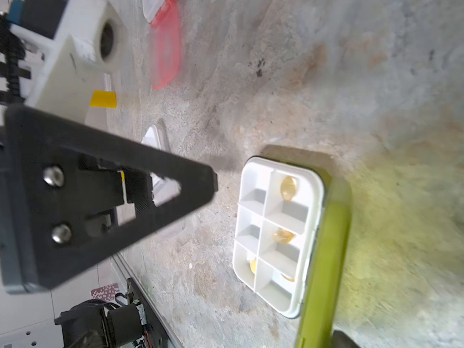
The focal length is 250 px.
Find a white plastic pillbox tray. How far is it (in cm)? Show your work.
Location: (266, 214)
Edges: (259, 295), (287, 164)
Apparent size = sqrt((287 - 259)^2 + (295 - 164)^2) = 134 px
Physical size: about 9.6 cm
Depth = focal length * physical size / apparent size = 250 * 9.6 / 134 = 17.9 cm
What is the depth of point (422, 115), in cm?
10.8
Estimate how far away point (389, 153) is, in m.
0.12
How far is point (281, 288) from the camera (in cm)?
18.2
